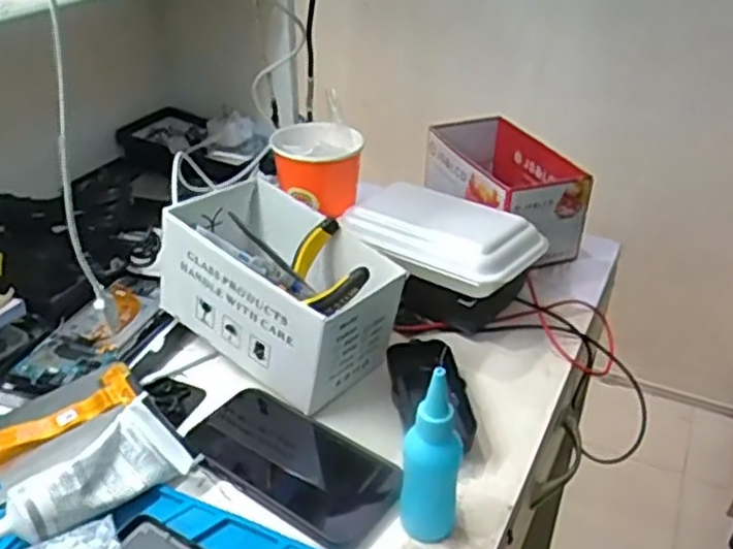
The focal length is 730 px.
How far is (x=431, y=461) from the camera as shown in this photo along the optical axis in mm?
428

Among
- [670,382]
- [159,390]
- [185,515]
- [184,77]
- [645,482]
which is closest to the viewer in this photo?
[185,515]

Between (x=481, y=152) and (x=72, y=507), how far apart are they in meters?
0.59

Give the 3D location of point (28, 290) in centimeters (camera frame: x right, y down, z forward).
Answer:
(-29.0, 1.4, 62.3)

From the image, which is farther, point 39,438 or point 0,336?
point 0,336

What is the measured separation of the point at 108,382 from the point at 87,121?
46.3 centimetres

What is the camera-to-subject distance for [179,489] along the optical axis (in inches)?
19.53

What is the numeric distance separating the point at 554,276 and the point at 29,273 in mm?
486

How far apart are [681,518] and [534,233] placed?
3.375ft

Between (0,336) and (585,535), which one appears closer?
(0,336)

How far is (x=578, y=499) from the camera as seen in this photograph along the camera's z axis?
1.42 meters

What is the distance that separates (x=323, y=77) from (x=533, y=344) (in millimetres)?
1360

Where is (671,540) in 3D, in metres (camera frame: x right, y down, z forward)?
(0.589, 0.513, 1.405)

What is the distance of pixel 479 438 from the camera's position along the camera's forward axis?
1.729 feet

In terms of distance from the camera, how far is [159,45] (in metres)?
0.97

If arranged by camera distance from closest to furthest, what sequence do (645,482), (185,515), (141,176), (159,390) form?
(185,515) → (159,390) → (141,176) → (645,482)

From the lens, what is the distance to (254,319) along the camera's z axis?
54.7 cm

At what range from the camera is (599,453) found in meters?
1.60

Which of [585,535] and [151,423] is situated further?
[585,535]

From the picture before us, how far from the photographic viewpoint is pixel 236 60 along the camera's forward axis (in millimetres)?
979

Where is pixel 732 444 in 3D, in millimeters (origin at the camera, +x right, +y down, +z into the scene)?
(749, 348, 1490)

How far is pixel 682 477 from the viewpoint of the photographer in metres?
1.44

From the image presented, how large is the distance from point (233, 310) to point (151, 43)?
552 mm
